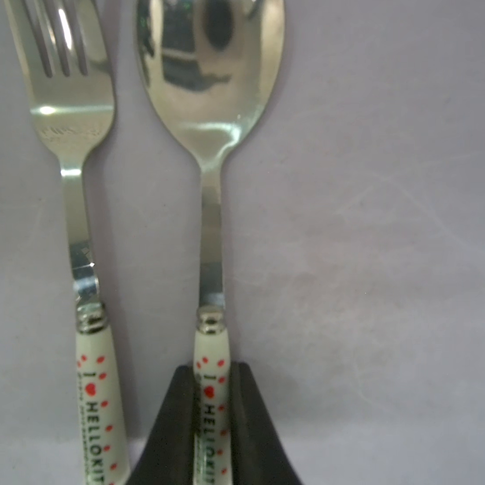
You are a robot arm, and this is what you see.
Q: Along the gripper's pointing direction, how far is the fingertip plane from the Hello Kitty spoon at column 211, row 231, in inches? Just the number.
A: 0.5
Q: What translation, sideways and vertical only, points the jaws at the Hello Kitty spoon at column 211, row 231, in inches? Just the number. Count right and down as positive.
A: +0.0, -1.8
Q: How big is the sideways gap from the hand to the Hello Kitty fork at column 78, row 231, and which way, in inches? Just the number. Count right as positive.
A: -1.5
Q: Depth estimate for the Hello Kitty fork at column 78, row 231, please. (in inches) Just the number.
A: 3.4
